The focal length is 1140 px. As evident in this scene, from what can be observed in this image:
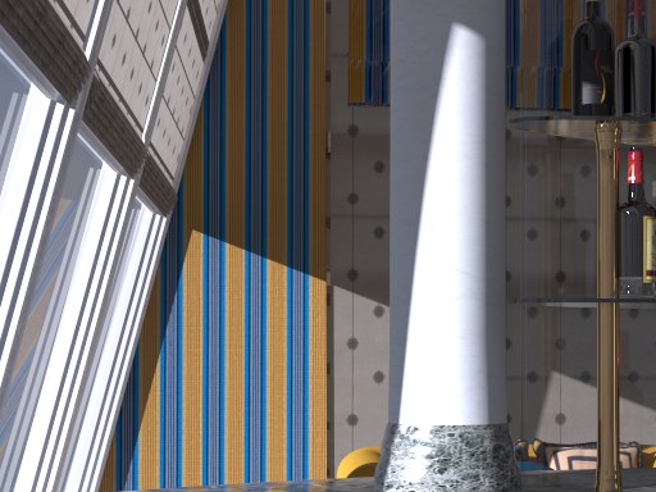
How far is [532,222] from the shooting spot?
5.74 feet

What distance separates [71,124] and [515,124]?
8.80ft

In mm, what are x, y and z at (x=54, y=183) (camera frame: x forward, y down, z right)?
(4033, -208, -935)

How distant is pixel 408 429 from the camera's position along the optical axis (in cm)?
165

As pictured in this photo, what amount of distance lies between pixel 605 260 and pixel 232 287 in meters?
5.49

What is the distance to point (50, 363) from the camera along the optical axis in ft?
35.3

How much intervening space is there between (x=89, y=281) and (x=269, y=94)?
215 centimetres

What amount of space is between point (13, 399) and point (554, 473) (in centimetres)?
2363

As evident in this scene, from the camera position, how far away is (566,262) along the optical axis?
5.76 feet

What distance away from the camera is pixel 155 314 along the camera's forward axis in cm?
700

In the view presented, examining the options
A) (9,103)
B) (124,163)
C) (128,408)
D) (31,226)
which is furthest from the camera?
(9,103)

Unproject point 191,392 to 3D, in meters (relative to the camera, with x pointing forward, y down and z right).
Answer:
(6.96, 0.90, -0.83)

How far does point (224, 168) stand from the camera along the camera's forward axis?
7.11 meters

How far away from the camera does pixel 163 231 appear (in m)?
6.97

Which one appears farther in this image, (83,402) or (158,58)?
(83,402)

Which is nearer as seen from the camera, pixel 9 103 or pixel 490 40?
pixel 490 40

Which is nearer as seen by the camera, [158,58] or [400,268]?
[400,268]

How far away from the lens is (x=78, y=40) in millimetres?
3967

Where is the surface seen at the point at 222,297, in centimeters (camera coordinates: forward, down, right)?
(703, 32, -64)

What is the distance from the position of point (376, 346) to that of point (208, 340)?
103 centimetres

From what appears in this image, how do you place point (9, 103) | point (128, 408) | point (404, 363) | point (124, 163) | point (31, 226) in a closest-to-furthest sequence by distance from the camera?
point (404, 363)
point (31, 226)
point (124, 163)
point (128, 408)
point (9, 103)

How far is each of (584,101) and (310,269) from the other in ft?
17.7

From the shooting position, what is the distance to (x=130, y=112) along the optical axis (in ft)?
16.8
